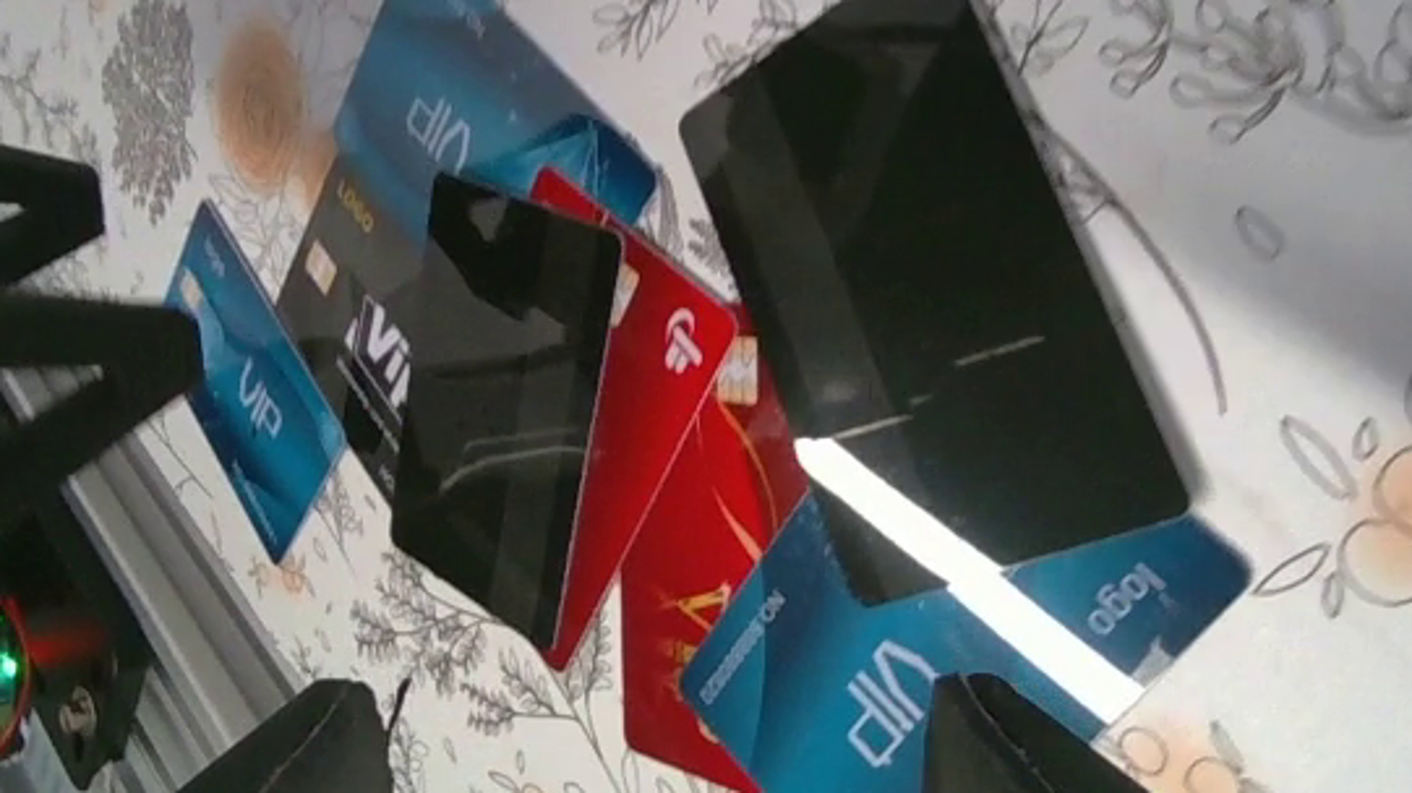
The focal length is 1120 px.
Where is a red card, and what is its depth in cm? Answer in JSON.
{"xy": [729, 496], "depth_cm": 18.9}
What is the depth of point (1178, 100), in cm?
13.8
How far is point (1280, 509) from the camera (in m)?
0.14
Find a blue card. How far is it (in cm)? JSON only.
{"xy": [270, 421], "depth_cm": 28.7}
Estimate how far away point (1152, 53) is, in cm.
14.0
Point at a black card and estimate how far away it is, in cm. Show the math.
Location: (938, 335)
Edges: (804, 32), (1031, 557)
Span in the image = sqrt((1031 - 804)^2 + (557 - 32)^2) = 572 px
Actual span ≈ 8.4 cm
Depth = focal length * actual span / span in the image = 1120 * 8.4 / 572 = 16.4 cm
